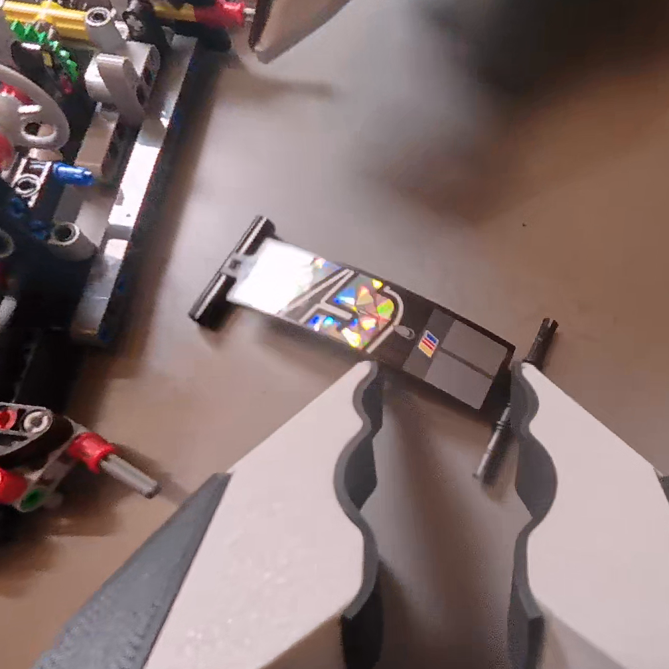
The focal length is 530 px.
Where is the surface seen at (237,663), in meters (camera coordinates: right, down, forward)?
(-0.011, 0.040, 0.063)

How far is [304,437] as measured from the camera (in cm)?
10.5

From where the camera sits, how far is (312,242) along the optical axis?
0.189 m

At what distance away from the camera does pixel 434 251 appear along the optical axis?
0.182 metres

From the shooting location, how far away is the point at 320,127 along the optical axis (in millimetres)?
211

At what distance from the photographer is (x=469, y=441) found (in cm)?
15.1

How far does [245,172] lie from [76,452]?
108 millimetres

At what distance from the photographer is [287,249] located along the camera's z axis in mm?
176

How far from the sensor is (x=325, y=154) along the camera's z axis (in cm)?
20.5

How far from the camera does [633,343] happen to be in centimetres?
15.7

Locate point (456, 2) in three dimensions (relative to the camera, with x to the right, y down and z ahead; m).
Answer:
(0.053, -0.132, 0.234)

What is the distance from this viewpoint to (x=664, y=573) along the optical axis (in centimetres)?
6.3

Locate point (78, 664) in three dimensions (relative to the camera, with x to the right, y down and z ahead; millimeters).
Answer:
(-30, 40, 67)
